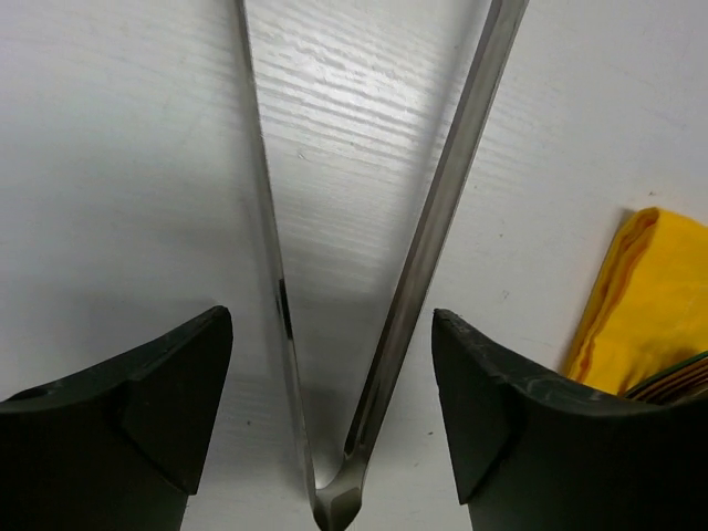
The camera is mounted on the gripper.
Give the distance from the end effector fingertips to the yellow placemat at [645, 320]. ~5.4 inches
